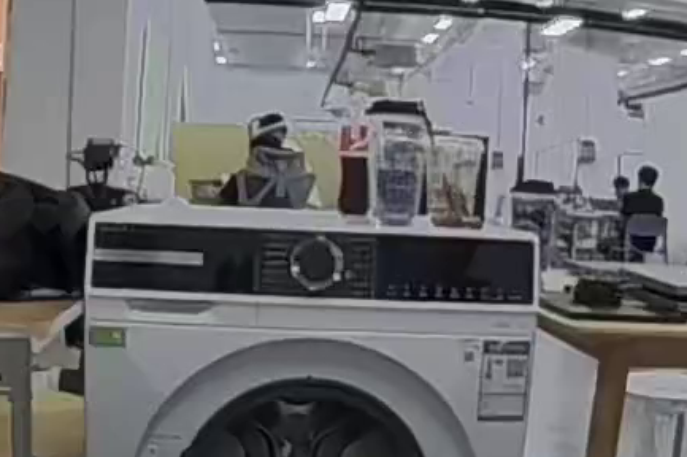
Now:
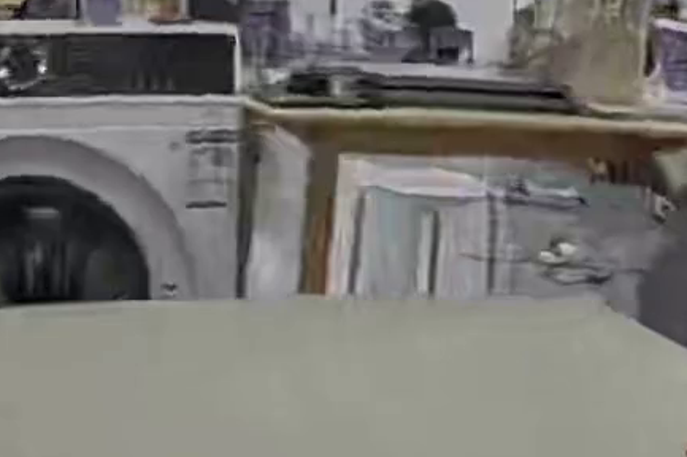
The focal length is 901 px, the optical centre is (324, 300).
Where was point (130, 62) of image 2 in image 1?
[427, 267]
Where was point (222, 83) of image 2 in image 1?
[521, 292]
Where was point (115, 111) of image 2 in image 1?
[409, 317]
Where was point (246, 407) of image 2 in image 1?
out of view
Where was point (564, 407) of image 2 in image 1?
out of view
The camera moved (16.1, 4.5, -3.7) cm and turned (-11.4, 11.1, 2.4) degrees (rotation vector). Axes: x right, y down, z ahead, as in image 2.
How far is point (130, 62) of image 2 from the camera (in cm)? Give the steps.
Same point in image 1: (427, 267)
Lens distortion: too large to triangulate
Estimated depth ≈ 114.4 cm
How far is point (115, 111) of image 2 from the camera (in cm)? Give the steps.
Same point in image 1: (409, 317)
Lens distortion: too large to triangulate
Estimated depth ≈ 115.2 cm
